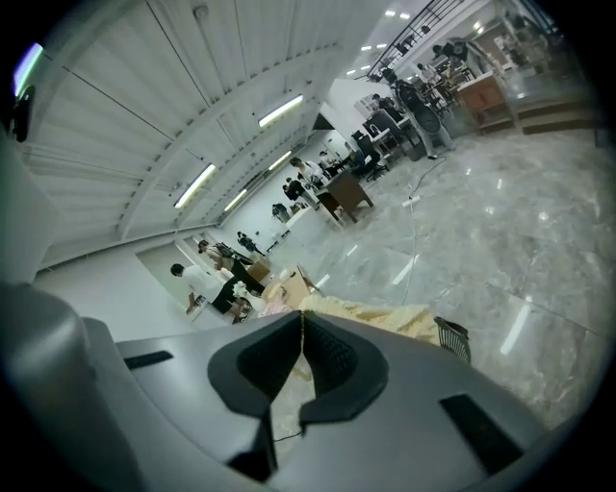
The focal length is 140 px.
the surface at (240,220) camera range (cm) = 440
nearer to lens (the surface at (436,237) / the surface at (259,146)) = surface at (436,237)
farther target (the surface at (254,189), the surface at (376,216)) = surface at (254,189)
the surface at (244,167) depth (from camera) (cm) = 407
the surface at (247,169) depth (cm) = 428
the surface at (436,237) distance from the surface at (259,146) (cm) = 448
